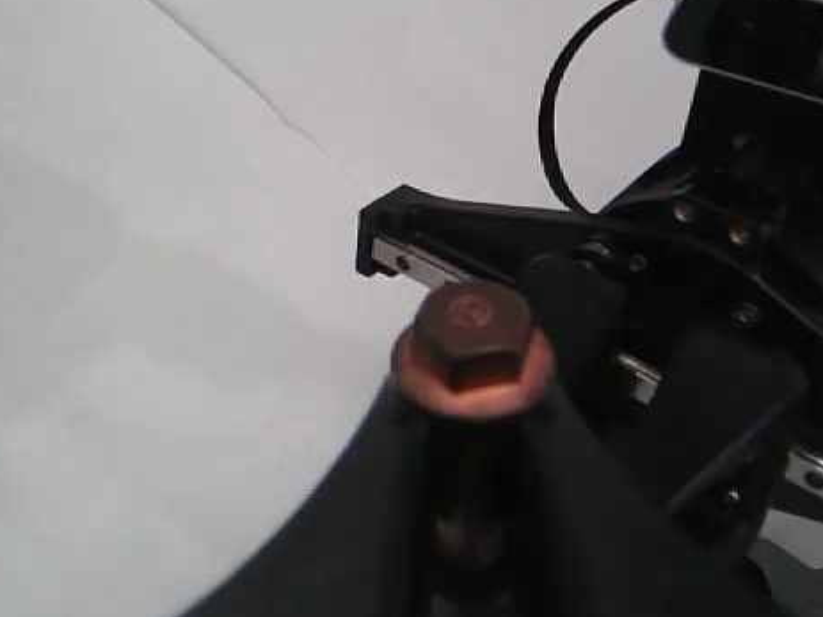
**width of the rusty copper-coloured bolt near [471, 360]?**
Approx. 0.7 in.

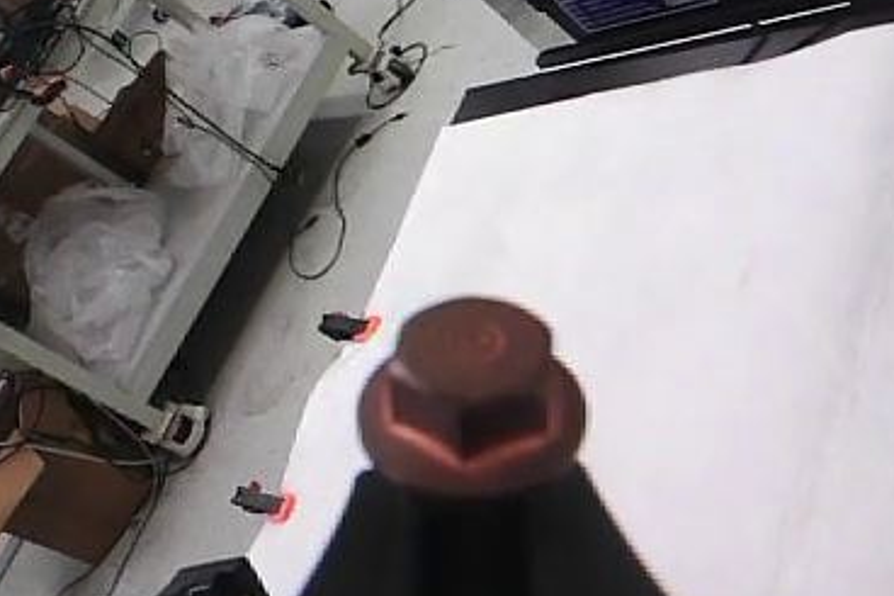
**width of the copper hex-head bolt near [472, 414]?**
Approx. 0.7 in.

